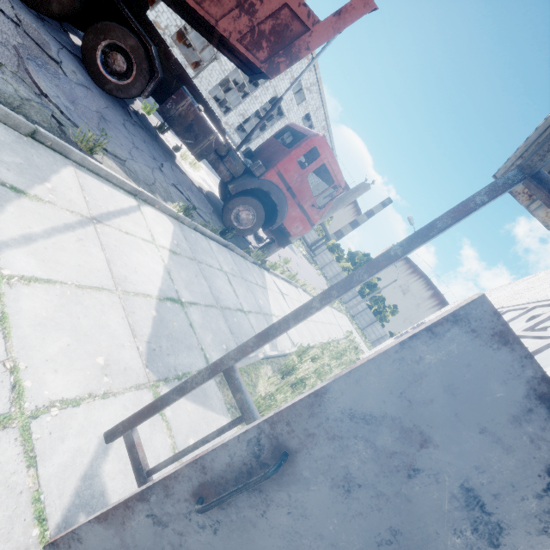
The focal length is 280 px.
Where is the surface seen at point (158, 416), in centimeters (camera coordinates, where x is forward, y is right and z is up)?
(237, -100, -122)

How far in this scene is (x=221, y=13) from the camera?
5.50 m

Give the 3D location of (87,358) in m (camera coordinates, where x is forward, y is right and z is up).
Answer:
(2.12, -1.45, -0.65)

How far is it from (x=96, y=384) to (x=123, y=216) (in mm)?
2458

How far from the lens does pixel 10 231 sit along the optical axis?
219 cm

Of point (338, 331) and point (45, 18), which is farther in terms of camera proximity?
point (338, 331)

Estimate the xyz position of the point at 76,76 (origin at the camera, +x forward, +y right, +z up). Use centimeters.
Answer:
(520, -374, 376)

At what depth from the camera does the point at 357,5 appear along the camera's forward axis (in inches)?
230

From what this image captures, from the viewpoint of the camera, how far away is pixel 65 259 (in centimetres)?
250

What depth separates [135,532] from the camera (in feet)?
3.84

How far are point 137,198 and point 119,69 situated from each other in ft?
11.5

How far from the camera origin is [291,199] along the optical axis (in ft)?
26.5

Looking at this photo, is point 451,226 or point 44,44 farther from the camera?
point 44,44

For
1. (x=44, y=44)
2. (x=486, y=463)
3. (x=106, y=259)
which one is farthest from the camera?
(x=44, y=44)

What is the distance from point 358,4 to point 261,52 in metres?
2.26

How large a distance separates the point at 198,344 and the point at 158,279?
99 cm

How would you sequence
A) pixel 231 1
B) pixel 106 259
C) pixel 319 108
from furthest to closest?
pixel 319 108, pixel 231 1, pixel 106 259

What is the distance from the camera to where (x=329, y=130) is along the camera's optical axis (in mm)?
33031

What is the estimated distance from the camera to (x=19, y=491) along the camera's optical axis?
4.57ft

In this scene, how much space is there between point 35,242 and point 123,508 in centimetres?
220

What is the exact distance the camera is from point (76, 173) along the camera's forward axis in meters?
3.43

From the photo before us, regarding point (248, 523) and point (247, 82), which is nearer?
point (248, 523)

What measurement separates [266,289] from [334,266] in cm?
4960
